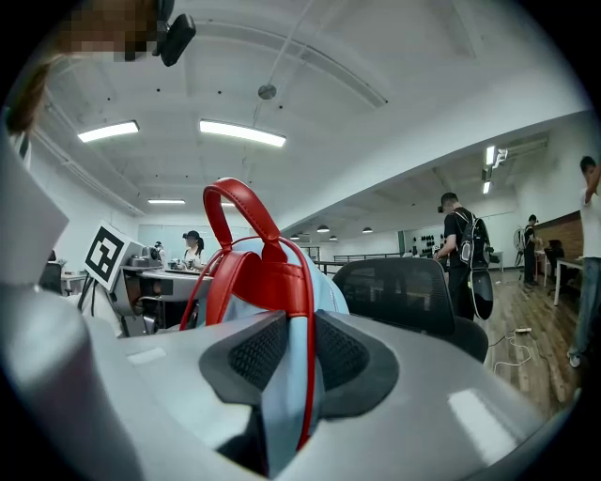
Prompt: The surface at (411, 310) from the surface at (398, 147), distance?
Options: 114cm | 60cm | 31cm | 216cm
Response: 216cm

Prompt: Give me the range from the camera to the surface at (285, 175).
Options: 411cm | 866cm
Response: 411cm

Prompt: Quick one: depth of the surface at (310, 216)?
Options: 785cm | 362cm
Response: 362cm

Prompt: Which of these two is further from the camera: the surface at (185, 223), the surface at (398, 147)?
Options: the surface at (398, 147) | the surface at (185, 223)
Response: the surface at (185, 223)

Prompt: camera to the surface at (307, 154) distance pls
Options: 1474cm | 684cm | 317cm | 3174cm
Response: 317cm

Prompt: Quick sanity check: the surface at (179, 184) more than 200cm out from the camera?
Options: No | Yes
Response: Yes

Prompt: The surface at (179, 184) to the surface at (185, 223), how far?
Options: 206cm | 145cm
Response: 145cm

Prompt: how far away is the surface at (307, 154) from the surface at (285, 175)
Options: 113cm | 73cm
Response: 113cm

